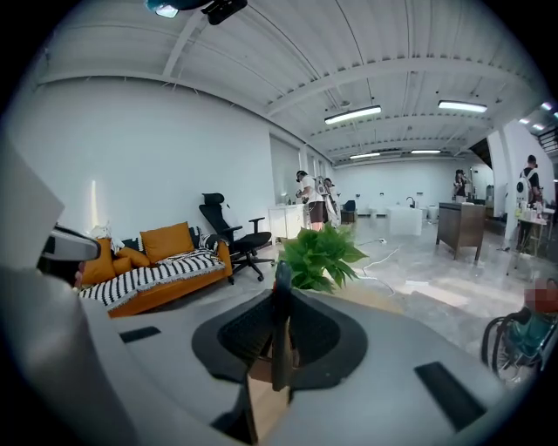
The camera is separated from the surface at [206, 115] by 1.48 metres.
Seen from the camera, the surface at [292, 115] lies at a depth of 2.53 metres.
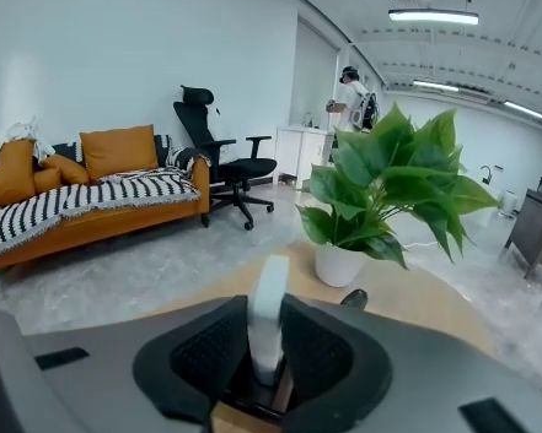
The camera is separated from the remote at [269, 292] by 0.11 metres.
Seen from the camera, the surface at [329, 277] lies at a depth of 0.33 metres.
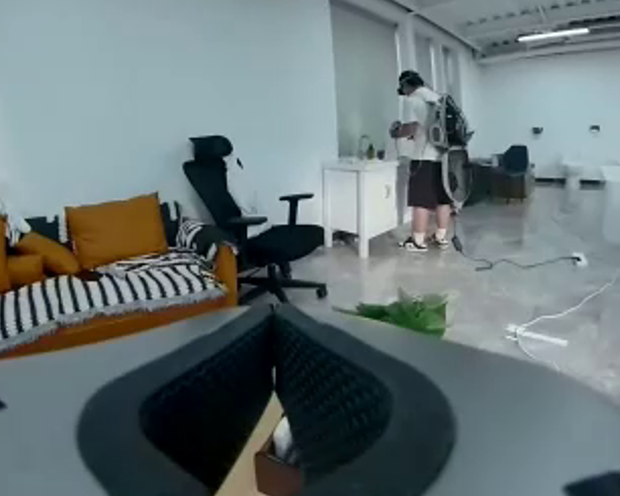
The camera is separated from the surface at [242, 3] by 1.76 metres.
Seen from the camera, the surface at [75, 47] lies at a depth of 1.16 metres.
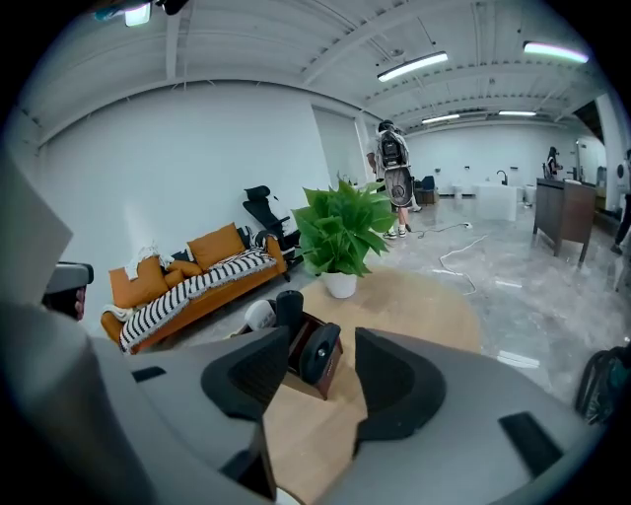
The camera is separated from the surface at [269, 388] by 0.07 metres.
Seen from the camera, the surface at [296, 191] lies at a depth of 2.07 metres.
